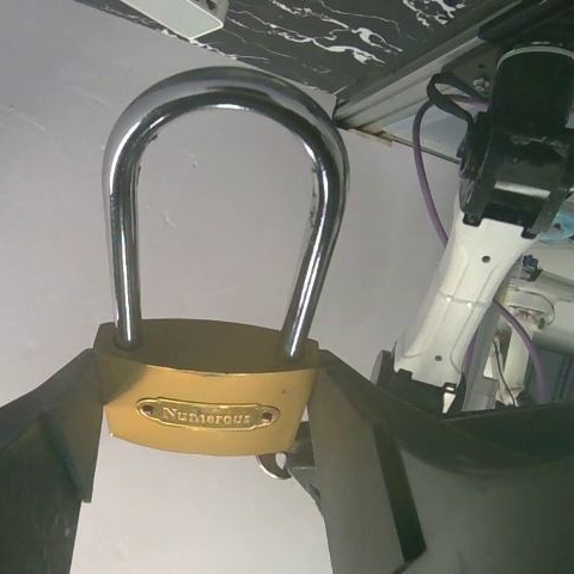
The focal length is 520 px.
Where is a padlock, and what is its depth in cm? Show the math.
Pixel: (207, 382)
Endpoints: (111, 254), (327, 267)
Apparent size = sqrt((327 - 111)^2 + (267 - 254)^2) = 216 px
True size: about 4.9 cm
Depth = focal length * true size / apparent size = 520 * 4.9 / 216 = 11.8 cm
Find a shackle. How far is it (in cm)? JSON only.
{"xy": [225, 89], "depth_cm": 9.3}
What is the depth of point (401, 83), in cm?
56.9
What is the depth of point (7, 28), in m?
0.626
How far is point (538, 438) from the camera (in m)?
0.176
